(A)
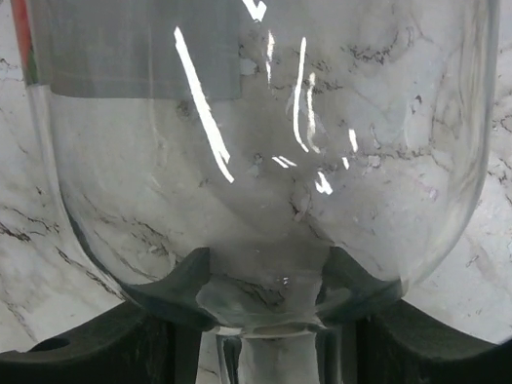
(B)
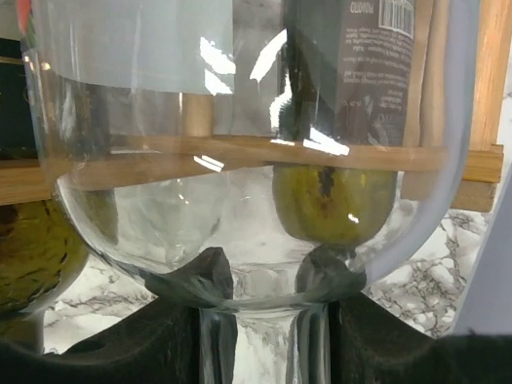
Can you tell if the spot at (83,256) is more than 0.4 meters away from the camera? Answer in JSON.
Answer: {"answer": false}
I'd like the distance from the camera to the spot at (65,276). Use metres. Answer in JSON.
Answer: {"answer_m": 0.167}
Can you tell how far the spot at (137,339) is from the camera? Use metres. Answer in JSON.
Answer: {"answer_m": 0.077}
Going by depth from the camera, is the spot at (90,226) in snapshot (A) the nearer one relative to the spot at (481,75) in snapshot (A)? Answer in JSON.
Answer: {"answer": false}
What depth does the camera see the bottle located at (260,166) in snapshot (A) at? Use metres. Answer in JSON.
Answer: {"answer_m": 0.142}
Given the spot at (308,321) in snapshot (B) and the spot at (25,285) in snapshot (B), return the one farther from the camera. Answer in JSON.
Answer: {"answer": "spot at (25,285) in snapshot (B)"}
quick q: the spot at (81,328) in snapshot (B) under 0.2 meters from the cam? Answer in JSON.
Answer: {"answer": false}
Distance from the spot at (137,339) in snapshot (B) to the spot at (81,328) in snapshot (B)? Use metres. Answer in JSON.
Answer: {"answer_m": 0.294}
